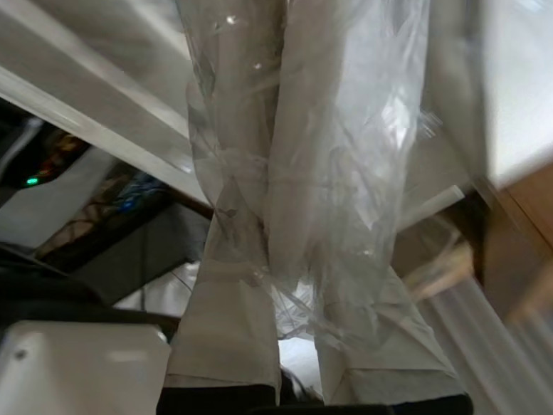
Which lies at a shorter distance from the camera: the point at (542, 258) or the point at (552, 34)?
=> It looks like the point at (552, 34) is nearer.
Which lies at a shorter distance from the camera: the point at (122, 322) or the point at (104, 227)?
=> It looks like the point at (122, 322) is nearer.
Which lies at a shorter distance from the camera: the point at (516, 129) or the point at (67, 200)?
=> It looks like the point at (516, 129) is nearer.
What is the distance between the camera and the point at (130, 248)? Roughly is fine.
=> The depth is 1373 millimeters.
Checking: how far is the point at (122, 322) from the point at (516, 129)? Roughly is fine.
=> Approximately 557 millimeters.
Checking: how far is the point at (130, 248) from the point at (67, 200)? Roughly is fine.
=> roughly 508 millimeters
